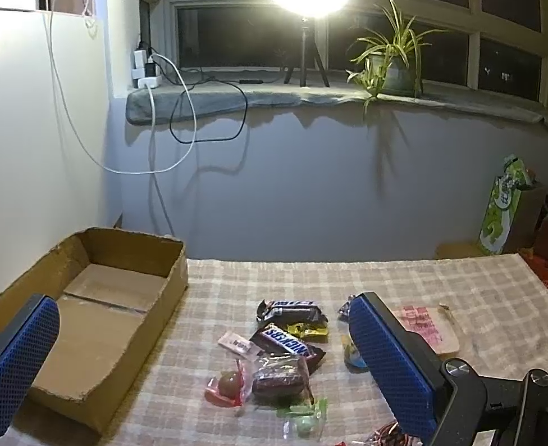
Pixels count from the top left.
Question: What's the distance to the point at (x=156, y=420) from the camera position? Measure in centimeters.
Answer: The depth is 23.0 cm.

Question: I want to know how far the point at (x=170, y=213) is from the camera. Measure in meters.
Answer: The depth is 0.787 m.

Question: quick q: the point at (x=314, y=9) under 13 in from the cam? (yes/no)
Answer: no

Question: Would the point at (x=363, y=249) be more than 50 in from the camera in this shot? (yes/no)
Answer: no

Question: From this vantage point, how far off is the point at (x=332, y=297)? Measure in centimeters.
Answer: It's 39.3 cm away.

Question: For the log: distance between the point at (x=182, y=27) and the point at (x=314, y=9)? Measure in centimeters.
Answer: They're about 66.1 cm apart.

